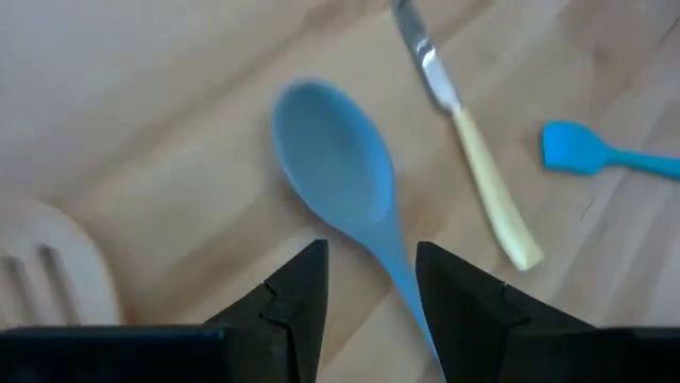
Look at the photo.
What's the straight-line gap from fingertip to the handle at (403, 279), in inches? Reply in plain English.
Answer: The distance from the fingertips to the handle at (403, 279) is 3 in.
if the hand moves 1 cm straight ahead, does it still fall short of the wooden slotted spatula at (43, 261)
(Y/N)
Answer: Y
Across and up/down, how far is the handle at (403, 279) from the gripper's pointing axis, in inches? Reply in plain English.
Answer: The alignment correction needed for the handle at (403, 279) in the gripper frame is 1 in right and 2 in down.
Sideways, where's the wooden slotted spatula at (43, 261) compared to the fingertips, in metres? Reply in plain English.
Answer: The left-right offset of the wooden slotted spatula at (43, 261) with respect to the end effector is 0.13 m left.
